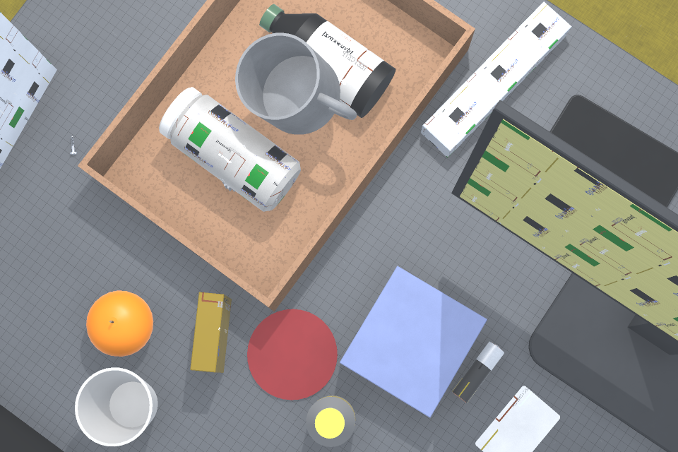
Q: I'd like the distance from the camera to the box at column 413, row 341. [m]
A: Approximately 1.109 m
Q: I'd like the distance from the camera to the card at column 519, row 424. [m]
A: Approximately 1.152 m
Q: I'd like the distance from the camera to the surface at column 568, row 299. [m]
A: Approximately 1.161 m
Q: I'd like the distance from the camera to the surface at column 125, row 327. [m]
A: Approximately 1.111 m
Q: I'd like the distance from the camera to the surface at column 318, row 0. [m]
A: Approximately 1.225 m
